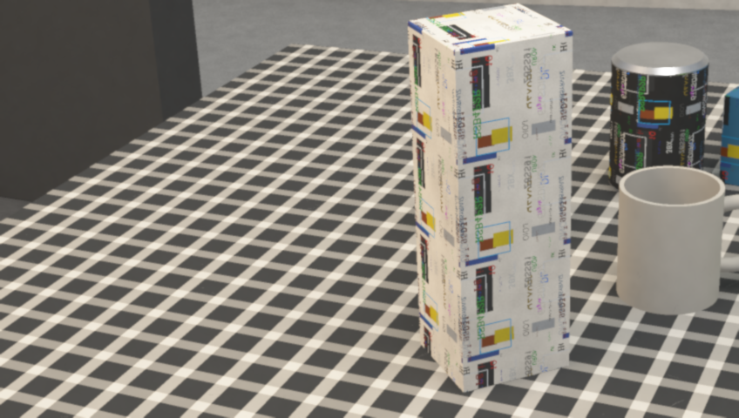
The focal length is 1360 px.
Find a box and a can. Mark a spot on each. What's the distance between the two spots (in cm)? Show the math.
Box: pixel (492, 192), depth ≈ 77.6 cm
Can: pixel (657, 108), depth ≈ 103.1 cm
Offset across the image ≈ 16.3 cm
Depth offset = 103.1 − 77.6 = 25.5 cm
Total distance = √(offset across the image² + depth offset²) = √(16.3² + 25.5²) = 30.3 cm
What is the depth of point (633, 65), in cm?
103.1
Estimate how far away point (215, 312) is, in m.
0.934
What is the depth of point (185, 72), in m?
2.832
